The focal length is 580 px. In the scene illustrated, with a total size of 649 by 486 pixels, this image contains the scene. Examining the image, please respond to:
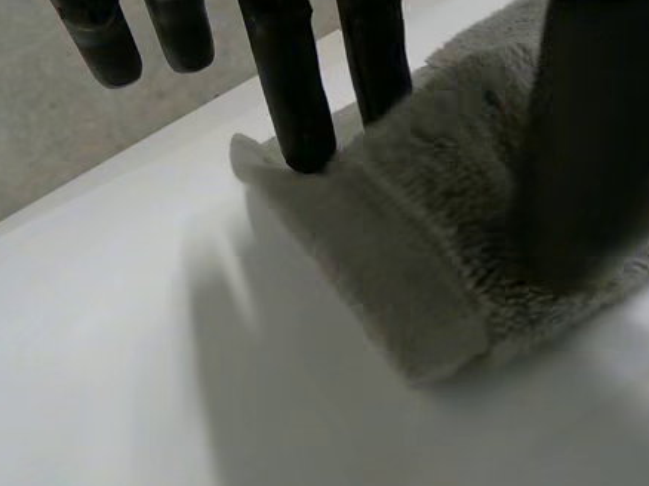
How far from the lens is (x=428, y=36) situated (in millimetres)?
418

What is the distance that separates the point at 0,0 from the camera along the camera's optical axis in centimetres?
52.2

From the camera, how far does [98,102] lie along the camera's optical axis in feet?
1.87

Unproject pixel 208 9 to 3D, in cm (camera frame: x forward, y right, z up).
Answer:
(56.8, -11.2, 22.6)

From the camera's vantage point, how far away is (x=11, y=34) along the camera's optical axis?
53.3 cm

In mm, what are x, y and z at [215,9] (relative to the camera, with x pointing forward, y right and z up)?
(567, -105, 226)

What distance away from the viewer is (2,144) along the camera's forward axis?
0.56m

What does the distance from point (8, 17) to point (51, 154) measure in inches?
4.95

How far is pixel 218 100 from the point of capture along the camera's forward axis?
575 millimetres

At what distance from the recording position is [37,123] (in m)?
0.56

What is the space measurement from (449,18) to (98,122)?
349 mm

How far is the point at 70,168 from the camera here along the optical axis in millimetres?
586

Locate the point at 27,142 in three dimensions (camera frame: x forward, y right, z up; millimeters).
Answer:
(569, -281, 95)

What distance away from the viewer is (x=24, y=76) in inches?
21.54
